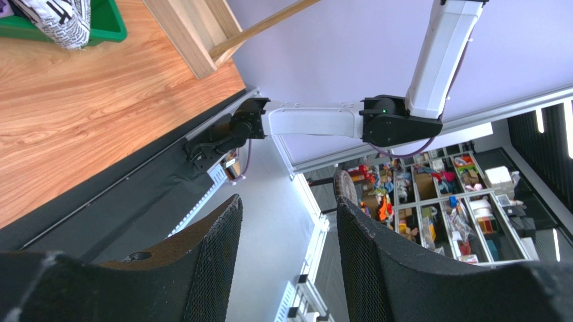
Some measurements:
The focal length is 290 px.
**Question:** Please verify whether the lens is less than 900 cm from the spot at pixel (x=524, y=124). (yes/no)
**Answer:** yes

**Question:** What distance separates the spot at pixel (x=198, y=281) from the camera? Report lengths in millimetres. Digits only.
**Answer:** 77

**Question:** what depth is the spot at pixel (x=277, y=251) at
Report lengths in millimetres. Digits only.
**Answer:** 774

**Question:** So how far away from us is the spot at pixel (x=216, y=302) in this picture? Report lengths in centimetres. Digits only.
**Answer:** 9.6

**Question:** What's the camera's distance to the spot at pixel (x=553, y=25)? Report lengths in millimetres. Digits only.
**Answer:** 629

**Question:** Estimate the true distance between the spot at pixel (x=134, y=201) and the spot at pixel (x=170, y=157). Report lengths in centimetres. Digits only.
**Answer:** 11.4

